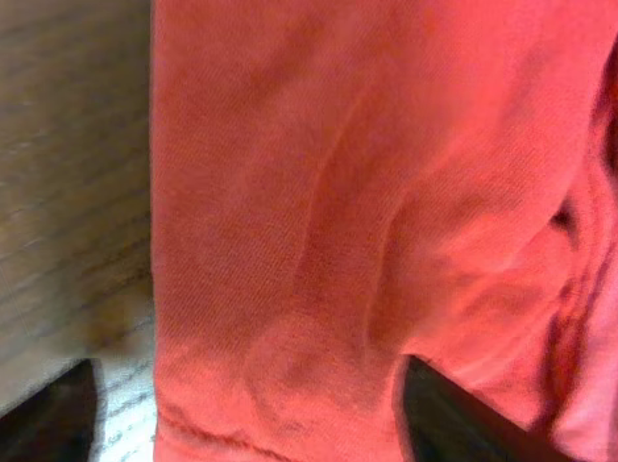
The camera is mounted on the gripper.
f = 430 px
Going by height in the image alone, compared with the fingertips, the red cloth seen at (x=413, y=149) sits higher.
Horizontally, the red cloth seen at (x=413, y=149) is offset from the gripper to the right.
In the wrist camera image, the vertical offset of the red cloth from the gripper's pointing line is 48 millimetres up.
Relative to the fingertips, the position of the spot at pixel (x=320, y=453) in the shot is lower.
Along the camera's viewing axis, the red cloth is 99 millimetres out.
